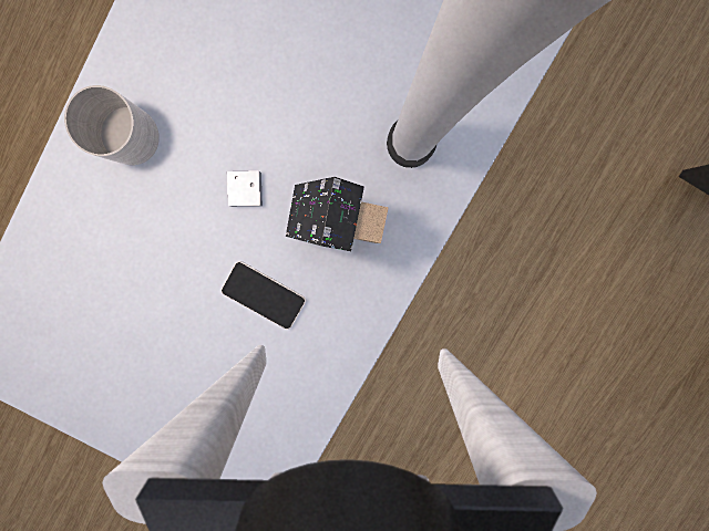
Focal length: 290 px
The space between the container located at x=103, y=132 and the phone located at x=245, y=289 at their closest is 9.8 inches.
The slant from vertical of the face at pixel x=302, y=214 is 31 deg.
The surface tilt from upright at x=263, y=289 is 90 deg.
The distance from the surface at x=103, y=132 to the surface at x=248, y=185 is 11.2 inches.
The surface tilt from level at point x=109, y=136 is 0 deg.
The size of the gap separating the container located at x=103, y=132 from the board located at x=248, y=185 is 5.5 inches.
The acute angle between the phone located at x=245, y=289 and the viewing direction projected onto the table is 56 deg.
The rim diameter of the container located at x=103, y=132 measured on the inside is 4.2 inches.
